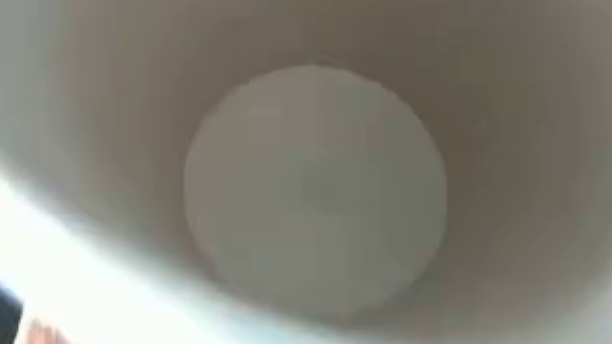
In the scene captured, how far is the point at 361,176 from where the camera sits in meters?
0.13

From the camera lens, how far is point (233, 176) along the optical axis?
13.1 centimetres

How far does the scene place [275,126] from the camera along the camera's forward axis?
13.2 centimetres

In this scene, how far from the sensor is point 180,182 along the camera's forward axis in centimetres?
12.6

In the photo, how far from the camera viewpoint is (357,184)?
131 millimetres

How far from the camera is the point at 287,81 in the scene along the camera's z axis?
0.439 ft

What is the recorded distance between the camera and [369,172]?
13.1 cm

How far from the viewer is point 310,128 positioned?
5.22 inches
